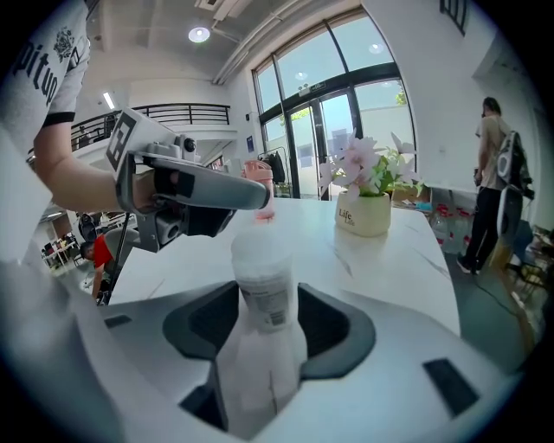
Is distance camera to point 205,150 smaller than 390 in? Yes.
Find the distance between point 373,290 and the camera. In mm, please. Its depth is about 117 mm.
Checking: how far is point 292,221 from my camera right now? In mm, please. About 370 mm from the camera.
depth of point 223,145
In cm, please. Point 223,145 sits about 459.1 cm away.
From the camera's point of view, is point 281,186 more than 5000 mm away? No.
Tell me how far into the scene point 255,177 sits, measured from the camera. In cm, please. It's 37.6 cm away.
